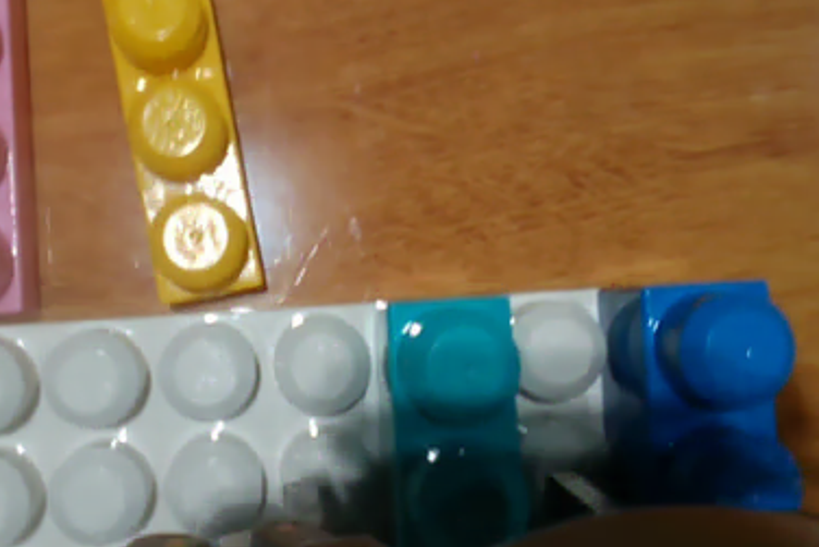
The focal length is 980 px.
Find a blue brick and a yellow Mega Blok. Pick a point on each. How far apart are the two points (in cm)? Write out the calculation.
Blue brick: at (454, 354), depth ≈ 22.9 cm
Yellow Mega Blok: at (166, 53), depth ≈ 27.3 cm
Gap in the image plane ≈ 10.8 cm
Depth gap = 27.3 - 22.9 = 4.4 cm
Straight-line distance = √(gap in the image plane² + depth gap²) = √(10.8² + 4.4²) = 11.7 cm
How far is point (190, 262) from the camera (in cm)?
27.0
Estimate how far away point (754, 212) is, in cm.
30.5
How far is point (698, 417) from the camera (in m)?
0.24
